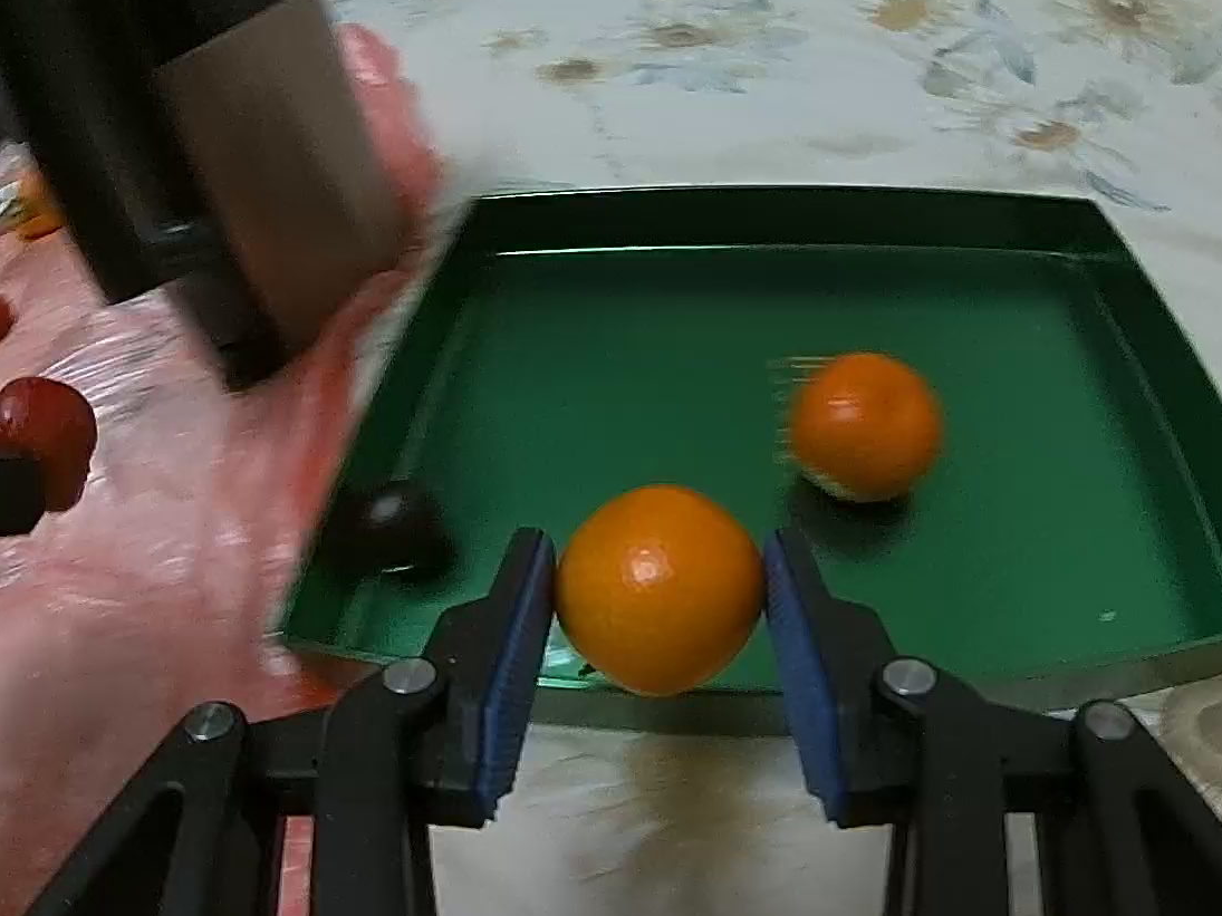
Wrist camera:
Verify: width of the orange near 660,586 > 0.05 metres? No.
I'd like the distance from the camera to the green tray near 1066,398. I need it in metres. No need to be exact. 0.23 metres.
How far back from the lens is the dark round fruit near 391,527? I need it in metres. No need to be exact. 0.19 metres.
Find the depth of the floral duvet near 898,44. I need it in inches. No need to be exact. 18 inches.
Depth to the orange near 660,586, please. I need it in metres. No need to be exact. 0.10 metres.
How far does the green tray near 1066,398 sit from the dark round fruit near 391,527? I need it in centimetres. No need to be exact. 24 centimetres.
